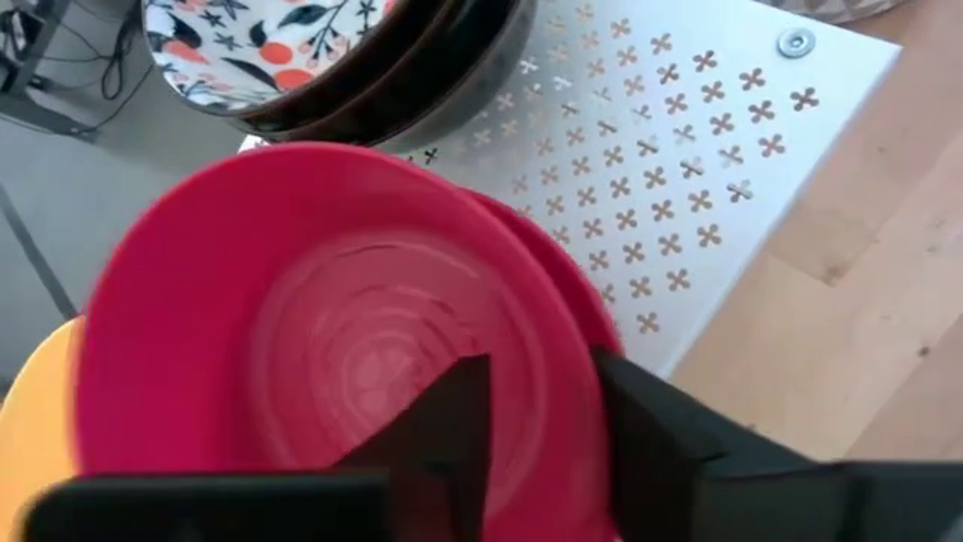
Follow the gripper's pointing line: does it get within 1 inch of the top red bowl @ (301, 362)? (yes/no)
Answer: no
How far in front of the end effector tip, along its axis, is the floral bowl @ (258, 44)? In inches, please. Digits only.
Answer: 3
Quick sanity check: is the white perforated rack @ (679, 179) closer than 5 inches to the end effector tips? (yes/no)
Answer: yes
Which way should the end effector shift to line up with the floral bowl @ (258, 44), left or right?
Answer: left
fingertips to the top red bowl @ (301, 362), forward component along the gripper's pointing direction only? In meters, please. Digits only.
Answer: 0.01
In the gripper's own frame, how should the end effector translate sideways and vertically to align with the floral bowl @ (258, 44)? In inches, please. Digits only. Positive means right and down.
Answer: (-3, -3)
